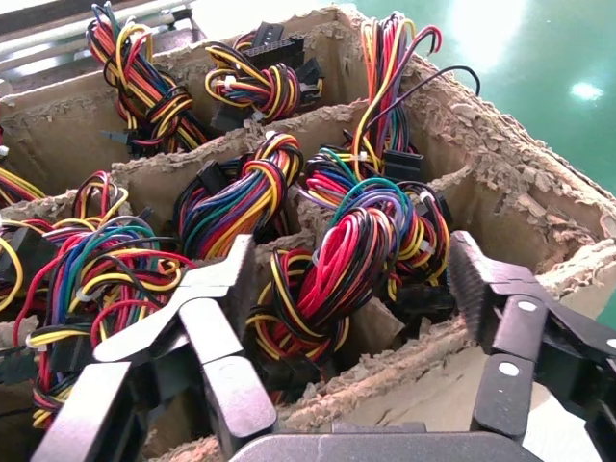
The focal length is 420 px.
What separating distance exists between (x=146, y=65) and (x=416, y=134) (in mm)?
178

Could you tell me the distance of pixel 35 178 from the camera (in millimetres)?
300

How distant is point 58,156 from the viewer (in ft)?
0.980

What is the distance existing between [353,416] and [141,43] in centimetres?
24.2

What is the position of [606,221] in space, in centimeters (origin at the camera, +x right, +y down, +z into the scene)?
(12.6, -0.4, 17.1)

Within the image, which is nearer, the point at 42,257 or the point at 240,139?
the point at 42,257

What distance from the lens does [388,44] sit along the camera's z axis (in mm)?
242

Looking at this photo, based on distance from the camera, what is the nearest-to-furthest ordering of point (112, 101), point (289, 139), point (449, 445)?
point (449, 445), point (289, 139), point (112, 101)

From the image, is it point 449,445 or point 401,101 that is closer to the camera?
point 449,445

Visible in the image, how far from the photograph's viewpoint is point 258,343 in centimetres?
19.5

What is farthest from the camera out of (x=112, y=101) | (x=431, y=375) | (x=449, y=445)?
(x=112, y=101)

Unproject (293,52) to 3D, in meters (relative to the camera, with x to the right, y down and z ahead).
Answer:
(-0.010, -0.119, 0.281)

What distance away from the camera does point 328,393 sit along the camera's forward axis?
0.134m

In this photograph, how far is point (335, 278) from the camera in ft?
0.486

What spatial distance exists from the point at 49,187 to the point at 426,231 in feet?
0.877

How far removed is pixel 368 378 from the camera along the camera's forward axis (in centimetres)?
13.4

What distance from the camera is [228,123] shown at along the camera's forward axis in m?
0.259

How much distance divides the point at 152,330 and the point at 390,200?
10.3 centimetres

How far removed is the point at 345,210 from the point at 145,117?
0.181 meters

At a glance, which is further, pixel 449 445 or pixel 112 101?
pixel 112 101

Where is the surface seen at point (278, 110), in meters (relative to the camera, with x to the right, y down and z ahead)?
(-0.018, -0.074, 0.257)

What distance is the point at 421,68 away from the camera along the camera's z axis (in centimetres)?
25.6

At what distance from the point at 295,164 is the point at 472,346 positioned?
123 mm
